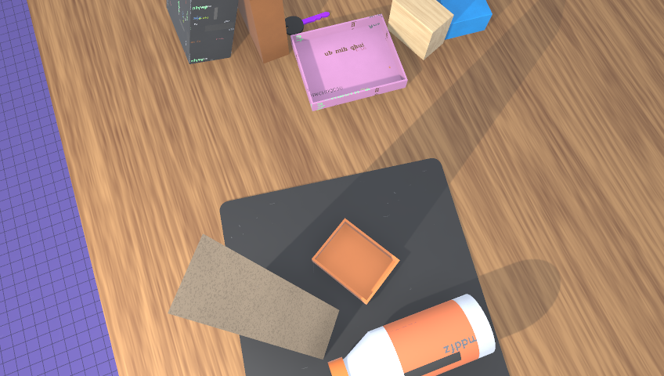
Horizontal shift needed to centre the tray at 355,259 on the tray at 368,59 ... 8.8 inches
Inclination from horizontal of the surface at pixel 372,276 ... 0°
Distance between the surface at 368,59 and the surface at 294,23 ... 3.8 inches
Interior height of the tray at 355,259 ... 0.3 inches
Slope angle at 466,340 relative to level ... 16°
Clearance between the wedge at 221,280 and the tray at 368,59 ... 7.5 inches
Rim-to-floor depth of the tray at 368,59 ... 0.5 inches
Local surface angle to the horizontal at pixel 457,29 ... 90°
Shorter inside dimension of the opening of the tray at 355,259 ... 1.9 inches
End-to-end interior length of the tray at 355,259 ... 2.5 inches
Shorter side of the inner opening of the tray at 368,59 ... 3.4 inches
